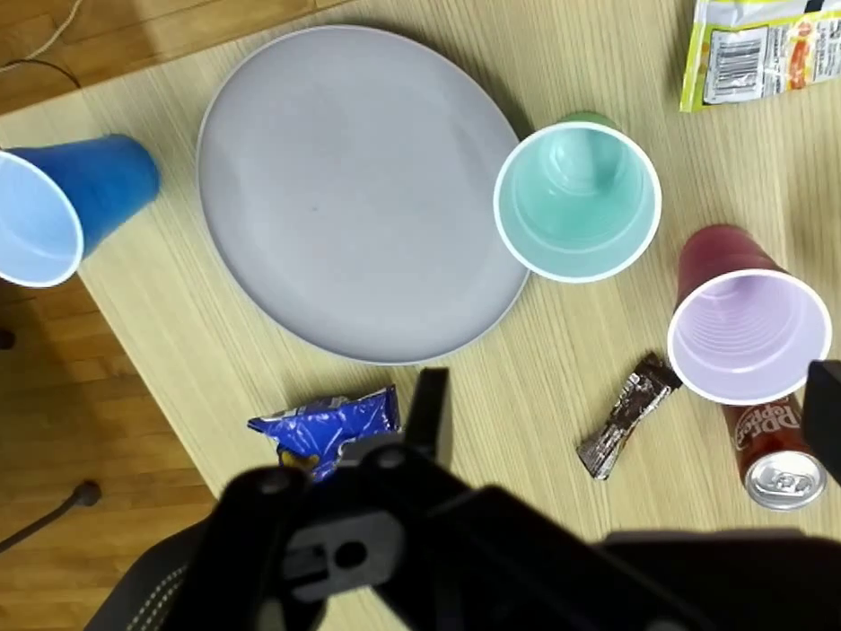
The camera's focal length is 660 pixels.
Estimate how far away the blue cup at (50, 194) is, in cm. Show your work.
Physical span ≈ 9.0 cm
Edges: (45, 147), (60, 282)
Span in the image = sqrt((60 - 45)^2 + (282 - 147)^2) = 136 px
Depth = focal length * physical span / span in the image = 660 * 9.0 / 136 = 43.7 cm
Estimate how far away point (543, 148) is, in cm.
45.4
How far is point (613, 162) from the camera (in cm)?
46.0
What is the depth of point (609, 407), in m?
0.560
